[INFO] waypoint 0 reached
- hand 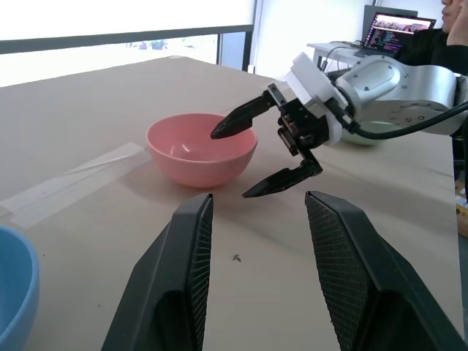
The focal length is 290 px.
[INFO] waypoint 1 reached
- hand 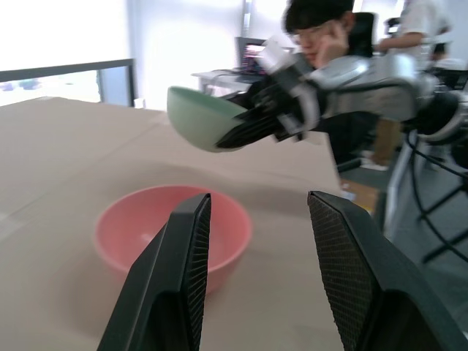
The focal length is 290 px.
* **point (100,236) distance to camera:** 25.4cm
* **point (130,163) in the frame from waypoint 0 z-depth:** 38.2cm
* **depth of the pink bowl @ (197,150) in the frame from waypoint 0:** 39.5cm
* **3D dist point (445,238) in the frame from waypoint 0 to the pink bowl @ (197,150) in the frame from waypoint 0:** 30.8cm
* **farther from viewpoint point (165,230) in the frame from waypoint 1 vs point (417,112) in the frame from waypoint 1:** point (417,112) in the frame from waypoint 1
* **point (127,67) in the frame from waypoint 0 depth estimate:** 80.9cm
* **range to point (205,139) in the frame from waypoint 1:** 34.2cm
